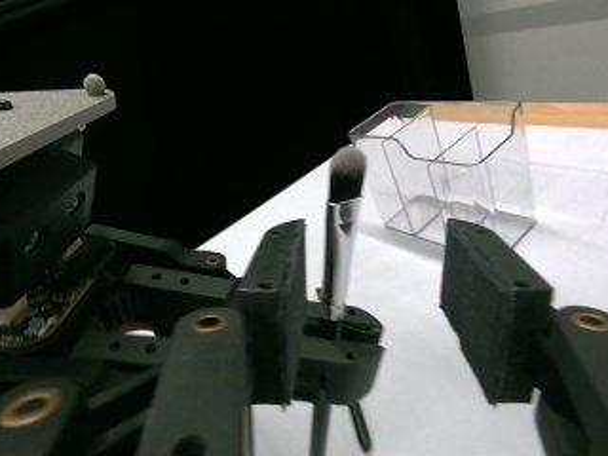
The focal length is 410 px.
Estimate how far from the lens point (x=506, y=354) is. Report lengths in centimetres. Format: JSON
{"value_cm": 7.1}
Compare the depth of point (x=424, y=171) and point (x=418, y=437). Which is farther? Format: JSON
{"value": "point (x=424, y=171)"}
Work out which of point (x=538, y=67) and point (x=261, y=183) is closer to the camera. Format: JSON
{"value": "point (x=261, y=183)"}
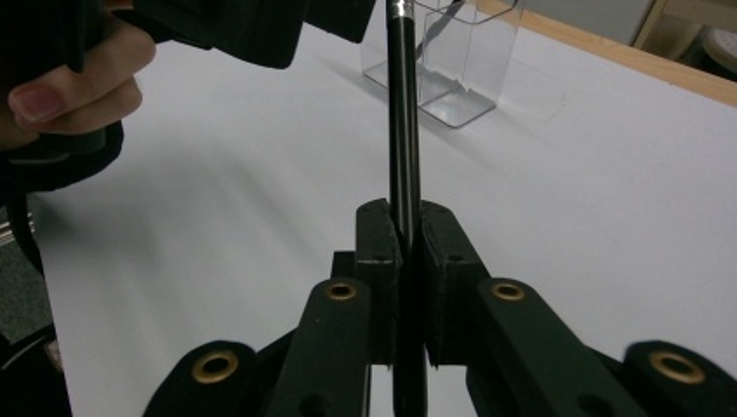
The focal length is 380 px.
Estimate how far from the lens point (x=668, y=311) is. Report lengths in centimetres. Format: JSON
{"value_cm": 20.1}
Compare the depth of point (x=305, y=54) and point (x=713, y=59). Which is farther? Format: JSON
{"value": "point (x=713, y=59)"}
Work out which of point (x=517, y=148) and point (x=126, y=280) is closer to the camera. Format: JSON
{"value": "point (x=126, y=280)"}
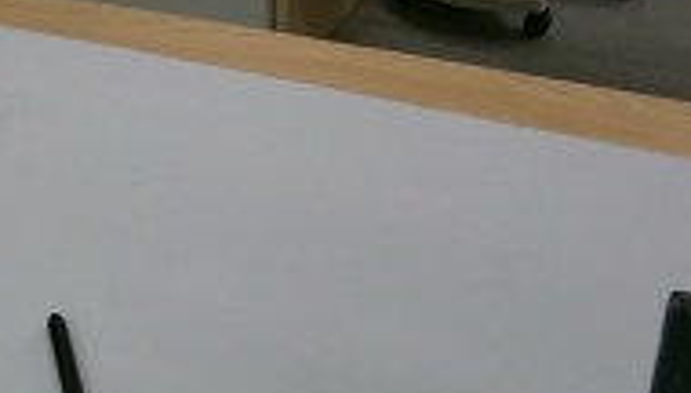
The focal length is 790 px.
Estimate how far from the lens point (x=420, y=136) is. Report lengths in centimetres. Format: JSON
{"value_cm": 40.8}
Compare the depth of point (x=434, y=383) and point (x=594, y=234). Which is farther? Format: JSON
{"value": "point (x=594, y=234)"}
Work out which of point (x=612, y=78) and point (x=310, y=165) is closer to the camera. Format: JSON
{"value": "point (x=310, y=165)"}
